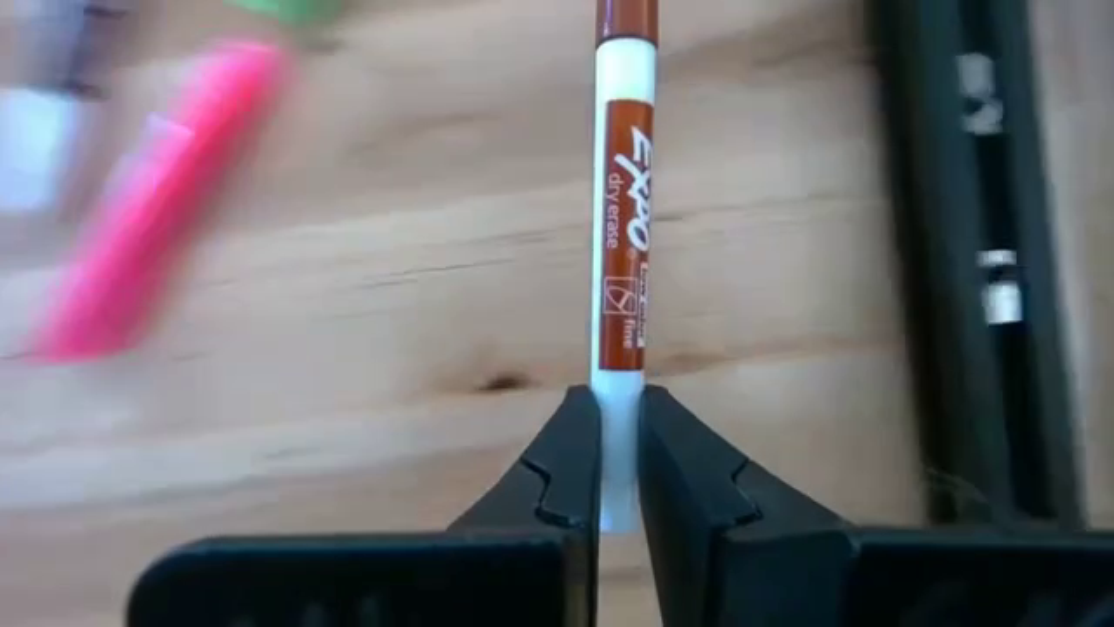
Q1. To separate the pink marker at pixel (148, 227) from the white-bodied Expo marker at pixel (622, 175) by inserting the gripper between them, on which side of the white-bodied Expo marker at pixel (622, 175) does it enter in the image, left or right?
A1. Left

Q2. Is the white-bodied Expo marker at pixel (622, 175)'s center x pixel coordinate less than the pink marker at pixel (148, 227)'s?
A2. No

